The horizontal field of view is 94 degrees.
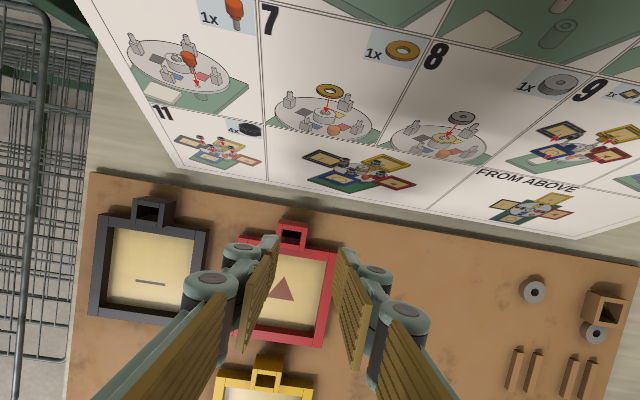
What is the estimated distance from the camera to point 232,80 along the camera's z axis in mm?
175

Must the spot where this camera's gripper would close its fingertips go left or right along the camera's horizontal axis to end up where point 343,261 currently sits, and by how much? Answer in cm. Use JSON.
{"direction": "right", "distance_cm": 2.4}

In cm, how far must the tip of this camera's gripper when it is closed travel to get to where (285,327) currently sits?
14.4

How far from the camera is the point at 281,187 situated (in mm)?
302

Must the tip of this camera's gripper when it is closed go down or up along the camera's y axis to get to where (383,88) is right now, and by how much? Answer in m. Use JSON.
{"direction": "up", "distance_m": 0.111}

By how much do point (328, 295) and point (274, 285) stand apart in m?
0.056

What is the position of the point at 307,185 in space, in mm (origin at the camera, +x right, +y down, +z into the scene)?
(-12, -14, 286)

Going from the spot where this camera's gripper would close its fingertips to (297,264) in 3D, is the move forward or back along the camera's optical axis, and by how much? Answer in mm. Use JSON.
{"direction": "forward", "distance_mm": 108}

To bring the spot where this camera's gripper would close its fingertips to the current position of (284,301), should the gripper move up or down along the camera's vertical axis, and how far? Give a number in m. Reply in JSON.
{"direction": "down", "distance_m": 0.056}

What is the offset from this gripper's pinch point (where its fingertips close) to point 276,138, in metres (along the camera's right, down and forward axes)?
(-0.023, -0.095, 0.029)

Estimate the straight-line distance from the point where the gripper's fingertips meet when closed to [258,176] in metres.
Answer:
0.124

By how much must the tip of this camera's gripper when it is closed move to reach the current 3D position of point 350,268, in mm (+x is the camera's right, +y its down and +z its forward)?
(27, -8, -17)

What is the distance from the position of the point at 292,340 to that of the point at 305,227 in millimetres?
119

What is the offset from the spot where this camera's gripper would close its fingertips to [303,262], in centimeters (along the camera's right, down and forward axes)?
(-0.8, 1.5, 10.8)

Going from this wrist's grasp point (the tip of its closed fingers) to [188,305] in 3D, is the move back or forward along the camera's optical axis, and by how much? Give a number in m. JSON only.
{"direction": "back", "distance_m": 0.083}

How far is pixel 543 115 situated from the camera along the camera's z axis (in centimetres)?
16.8

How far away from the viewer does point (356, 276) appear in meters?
0.159

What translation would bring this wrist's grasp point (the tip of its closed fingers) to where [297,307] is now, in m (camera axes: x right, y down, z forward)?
(-0.014, 0.062, 0.113)

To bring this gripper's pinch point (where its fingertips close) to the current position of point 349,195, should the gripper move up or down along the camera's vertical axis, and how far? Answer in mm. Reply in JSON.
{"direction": "up", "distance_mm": 53}

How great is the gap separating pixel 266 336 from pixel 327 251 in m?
0.105
